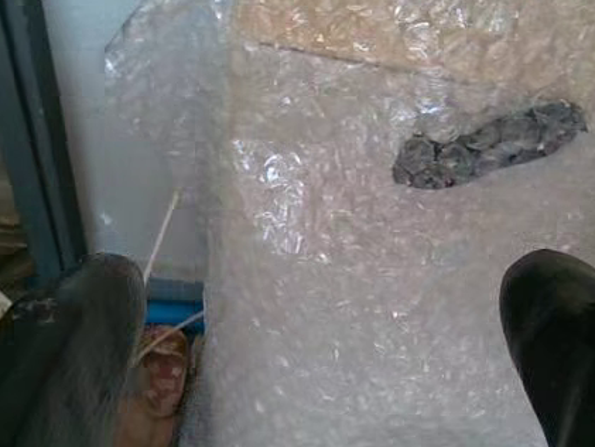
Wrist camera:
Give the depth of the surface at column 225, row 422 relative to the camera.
0.278 m

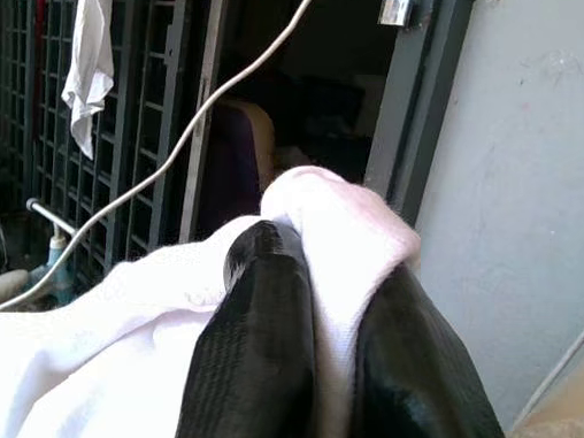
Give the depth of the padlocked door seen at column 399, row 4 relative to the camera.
0.647 m

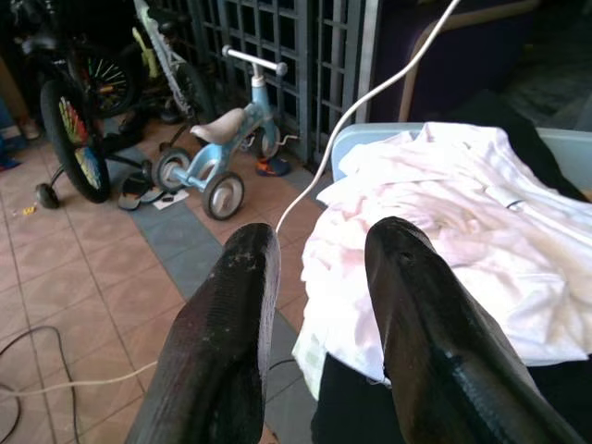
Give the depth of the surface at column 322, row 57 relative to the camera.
1.252 m

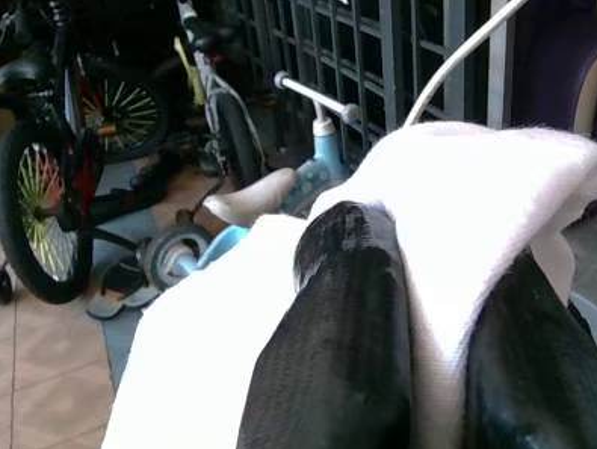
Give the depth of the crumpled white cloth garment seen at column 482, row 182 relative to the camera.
0.072 m

